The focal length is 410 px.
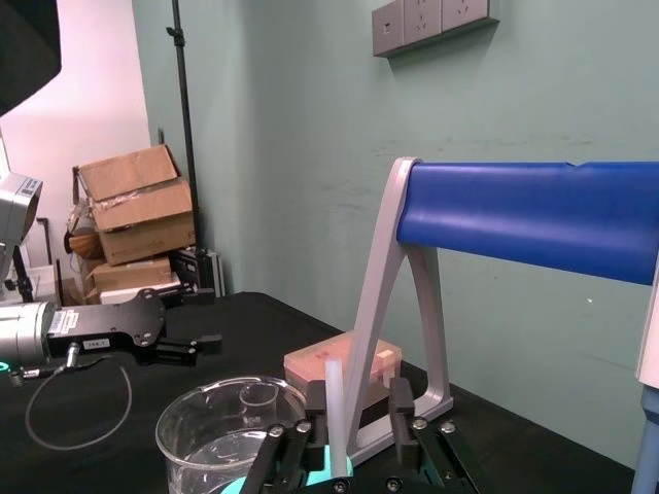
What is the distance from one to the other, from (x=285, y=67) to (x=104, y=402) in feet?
3.22

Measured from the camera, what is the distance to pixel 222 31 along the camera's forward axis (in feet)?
4.62

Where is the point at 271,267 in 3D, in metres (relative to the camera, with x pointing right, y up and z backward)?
(-0.219, -0.048, -1.428)

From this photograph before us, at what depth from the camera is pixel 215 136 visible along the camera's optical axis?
1.61 m

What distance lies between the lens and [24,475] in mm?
369

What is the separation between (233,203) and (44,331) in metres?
1.28

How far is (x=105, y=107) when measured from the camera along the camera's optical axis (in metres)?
2.28

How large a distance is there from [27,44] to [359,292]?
3.455 ft

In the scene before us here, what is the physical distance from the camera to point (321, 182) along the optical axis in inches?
43.39

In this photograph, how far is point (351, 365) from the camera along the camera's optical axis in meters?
0.35

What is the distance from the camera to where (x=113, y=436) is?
418mm

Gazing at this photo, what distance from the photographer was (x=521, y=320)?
70.3 cm

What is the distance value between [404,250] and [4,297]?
3.680 feet

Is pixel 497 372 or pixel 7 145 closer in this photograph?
pixel 497 372

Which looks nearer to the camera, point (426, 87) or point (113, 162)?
point (426, 87)

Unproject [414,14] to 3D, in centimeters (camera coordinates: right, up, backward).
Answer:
(14.7, 43.4, -73.0)

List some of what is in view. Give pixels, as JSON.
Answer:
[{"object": "rod", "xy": [335, 395]}]

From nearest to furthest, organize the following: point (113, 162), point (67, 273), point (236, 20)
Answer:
1. point (236, 20)
2. point (113, 162)
3. point (67, 273)
